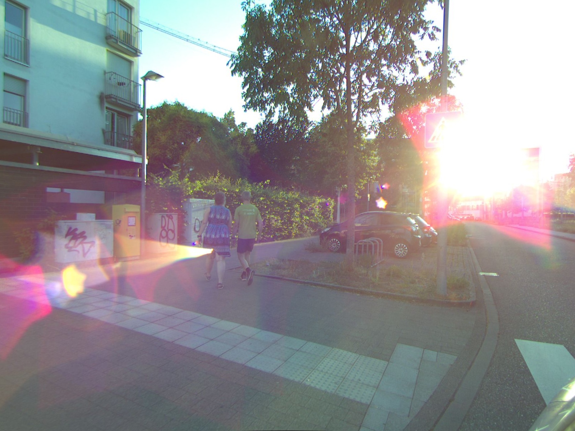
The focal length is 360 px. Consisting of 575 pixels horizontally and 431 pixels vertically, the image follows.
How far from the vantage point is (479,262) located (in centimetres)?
1140

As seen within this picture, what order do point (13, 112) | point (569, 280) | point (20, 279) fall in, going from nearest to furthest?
point (20, 279) → point (569, 280) → point (13, 112)

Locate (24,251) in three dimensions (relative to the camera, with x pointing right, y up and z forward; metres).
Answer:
(-4.98, -0.66, 6.76)

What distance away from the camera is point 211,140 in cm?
1634

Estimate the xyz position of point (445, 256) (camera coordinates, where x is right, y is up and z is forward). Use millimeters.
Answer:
(5417, -1366, 12275)

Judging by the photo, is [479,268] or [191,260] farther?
[479,268]

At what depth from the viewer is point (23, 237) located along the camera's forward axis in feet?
22.5

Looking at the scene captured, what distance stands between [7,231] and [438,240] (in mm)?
15136

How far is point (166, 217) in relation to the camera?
946 cm

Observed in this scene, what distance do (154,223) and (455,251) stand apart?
1089 cm

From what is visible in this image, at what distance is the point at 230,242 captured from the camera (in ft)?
20.6

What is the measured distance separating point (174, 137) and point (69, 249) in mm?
8971

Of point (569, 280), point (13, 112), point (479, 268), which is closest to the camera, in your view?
point (569, 280)

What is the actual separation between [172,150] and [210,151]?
2.06 m

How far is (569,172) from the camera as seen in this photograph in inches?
1008

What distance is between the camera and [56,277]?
6435 millimetres

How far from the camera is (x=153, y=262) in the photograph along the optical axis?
8.31 metres

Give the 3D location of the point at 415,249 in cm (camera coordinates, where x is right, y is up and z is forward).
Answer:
(419, -106, 1172)

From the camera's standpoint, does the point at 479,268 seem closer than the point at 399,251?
Yes

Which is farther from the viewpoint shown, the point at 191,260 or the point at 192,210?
the point at 192,210

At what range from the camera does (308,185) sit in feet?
72.5

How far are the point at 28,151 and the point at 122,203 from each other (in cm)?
223

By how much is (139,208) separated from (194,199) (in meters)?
1.97
